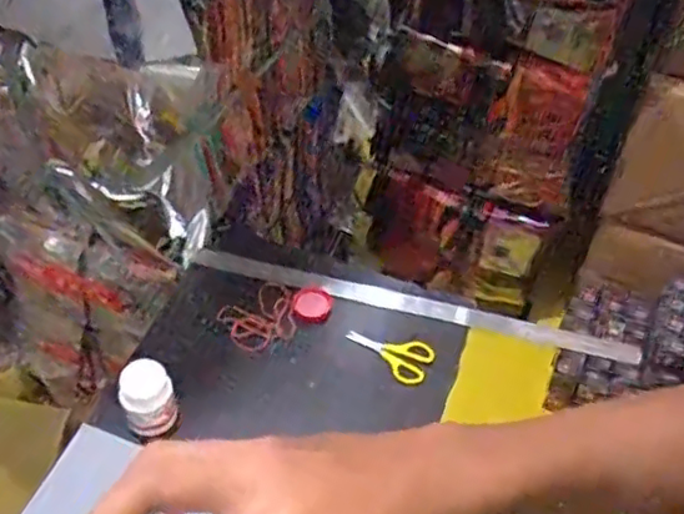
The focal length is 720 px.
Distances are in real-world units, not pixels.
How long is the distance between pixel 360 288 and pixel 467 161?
743 mm

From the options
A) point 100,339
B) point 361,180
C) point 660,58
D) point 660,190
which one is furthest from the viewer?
point 361,180

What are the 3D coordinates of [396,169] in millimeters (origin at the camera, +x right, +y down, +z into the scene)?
(130, -211, 1728)

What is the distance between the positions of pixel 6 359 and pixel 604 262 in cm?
137.7

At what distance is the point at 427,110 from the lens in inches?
62.82

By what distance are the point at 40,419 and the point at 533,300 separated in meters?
1.21

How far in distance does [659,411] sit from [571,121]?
3.896 ft

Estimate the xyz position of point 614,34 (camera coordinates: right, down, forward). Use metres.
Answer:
(0.488, -0.399, 1.292)

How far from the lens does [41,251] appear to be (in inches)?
45.41

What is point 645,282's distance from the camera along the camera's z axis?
1784 millimetres

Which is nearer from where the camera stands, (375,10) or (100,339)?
(100,339)

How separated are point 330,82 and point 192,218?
597 millimetres

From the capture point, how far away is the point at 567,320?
1749 millimetres

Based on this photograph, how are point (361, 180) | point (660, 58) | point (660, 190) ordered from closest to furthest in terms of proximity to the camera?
point (660, 58), point (660, 190), point (361, 180)

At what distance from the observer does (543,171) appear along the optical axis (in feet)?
5.32

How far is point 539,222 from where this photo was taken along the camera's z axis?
1721mm

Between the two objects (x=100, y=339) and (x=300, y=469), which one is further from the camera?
(x=100, y=339)

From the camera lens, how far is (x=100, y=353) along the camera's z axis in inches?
50.82

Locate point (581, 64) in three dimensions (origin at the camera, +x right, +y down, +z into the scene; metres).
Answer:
(0.452, -0.365, 1.365)

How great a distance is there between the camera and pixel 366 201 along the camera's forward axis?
1.80 metres

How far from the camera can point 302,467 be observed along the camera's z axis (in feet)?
0.98

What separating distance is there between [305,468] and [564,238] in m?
1.56

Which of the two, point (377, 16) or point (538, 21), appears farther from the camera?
point (377, 16)
